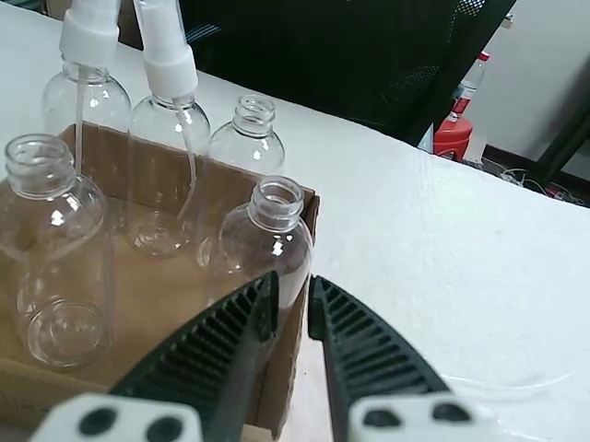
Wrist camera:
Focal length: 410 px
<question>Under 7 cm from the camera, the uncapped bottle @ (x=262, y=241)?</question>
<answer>no</answer>
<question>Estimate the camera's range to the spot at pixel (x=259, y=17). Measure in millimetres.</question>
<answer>I'd say 538 mm.</answer>
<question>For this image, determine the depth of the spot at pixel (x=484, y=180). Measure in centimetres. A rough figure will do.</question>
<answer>Close to 44 cm.</answer>
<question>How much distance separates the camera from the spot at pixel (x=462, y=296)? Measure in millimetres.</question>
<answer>The camera is 302 mm from the spot at pixel (x=462, y=296).</answer>
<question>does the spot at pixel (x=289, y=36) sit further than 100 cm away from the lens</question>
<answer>no</answer>
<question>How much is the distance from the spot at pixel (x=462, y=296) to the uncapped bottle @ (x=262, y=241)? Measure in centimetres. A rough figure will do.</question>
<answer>~20 cm</answer>
